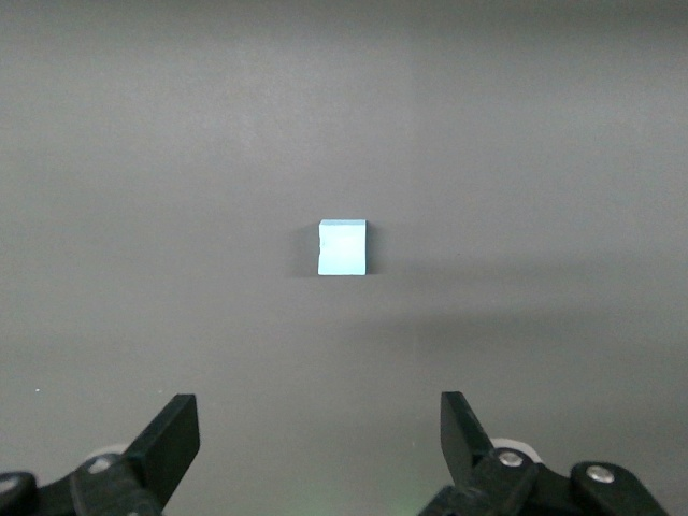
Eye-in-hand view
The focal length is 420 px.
Estimate the left/right move needed to align the gripper with the blue block. (Unit: mm) No need to be exact. -> Should be 4 millimetres to the right.
How far away along the pointing direction is the blue block from the gripper fingertips (mm)? No need to be exact. -> 342 millimetres ahead.
Robot, how far up or down in your own frame do you need to shift to line up with the blue block (mm)? No need to be exact. -> It's 63 millimetres up.
